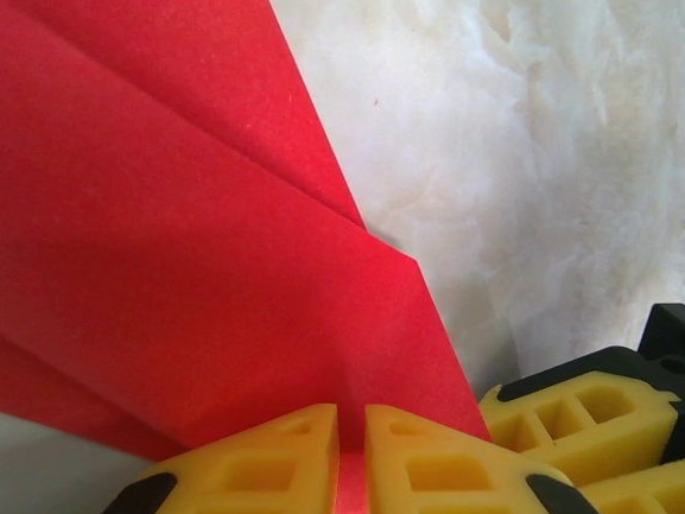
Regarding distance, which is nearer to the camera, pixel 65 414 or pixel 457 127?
pixel 65 414

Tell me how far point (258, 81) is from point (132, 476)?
0.06 meters

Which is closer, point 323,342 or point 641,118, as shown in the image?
point 323,342

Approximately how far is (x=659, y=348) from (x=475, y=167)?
0.07 metres

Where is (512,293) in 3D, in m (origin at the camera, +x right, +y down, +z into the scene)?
(0.050, 0.011, 0.138)

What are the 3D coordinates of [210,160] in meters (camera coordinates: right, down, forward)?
(-0.020, -0.014, 0.070)

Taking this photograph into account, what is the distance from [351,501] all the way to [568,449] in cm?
4.6

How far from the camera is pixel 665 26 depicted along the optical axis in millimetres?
195

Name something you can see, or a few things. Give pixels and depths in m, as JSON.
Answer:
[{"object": "paper", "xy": [188, 228], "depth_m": 0.069}]

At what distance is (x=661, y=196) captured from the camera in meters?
0.22

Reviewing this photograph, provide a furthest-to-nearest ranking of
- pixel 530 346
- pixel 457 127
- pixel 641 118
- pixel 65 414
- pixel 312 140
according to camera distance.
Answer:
1. pixel 641 118
2. pixel 530 346
3. pixel 457 127
4. pixel 312 140
5. pixel 65 414

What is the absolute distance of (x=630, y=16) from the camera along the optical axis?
0.561ft

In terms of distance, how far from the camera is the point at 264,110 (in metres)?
0.08

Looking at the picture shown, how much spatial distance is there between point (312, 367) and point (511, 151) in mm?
84

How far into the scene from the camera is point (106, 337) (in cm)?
6.3

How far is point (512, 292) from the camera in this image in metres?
0.14

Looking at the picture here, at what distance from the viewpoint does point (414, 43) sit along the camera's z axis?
9.9 cm

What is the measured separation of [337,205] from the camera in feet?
0.29
